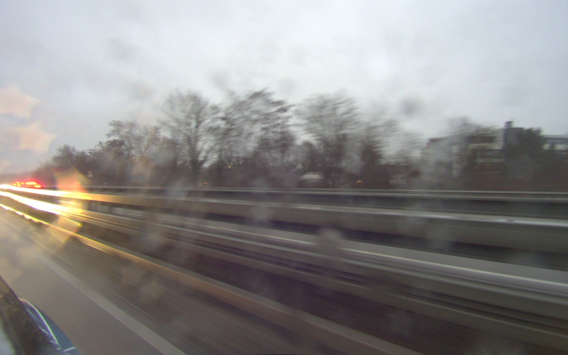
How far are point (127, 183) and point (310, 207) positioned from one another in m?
50.7

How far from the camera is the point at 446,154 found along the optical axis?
34.5 m

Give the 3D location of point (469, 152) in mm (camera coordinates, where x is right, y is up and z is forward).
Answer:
(21649, 2625, 33560)

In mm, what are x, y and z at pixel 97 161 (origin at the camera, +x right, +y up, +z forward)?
(-34564, 2760, 56084)

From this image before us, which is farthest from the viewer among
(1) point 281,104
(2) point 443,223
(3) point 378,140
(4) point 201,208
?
(3) point 378,140

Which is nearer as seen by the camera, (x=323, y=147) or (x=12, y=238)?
(x=12, y=238)

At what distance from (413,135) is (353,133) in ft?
13.0

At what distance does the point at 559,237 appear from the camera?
189 centimetres

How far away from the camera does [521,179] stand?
57.0ft

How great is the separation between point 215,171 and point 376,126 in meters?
19.2

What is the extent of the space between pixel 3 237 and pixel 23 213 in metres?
6.85

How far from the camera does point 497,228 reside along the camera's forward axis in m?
2.09

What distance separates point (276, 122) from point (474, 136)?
23.1 m

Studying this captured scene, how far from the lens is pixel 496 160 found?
31.8 metres

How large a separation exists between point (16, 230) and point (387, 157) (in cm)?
2001

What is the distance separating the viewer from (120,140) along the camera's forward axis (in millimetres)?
53305

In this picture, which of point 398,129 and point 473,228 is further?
point 398,129

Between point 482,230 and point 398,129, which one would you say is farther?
point 398,129

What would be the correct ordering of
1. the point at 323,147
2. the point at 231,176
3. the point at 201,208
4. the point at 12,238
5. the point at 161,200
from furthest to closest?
the point at 231,176, the point at 323,147, the point at 201,208, the point at 12,238, the point at 161,200

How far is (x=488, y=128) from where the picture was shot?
109ft

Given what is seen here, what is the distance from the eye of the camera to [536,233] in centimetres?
194

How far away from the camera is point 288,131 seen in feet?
97.9

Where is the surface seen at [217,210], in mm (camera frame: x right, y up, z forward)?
(-2802, -1499, 13363)
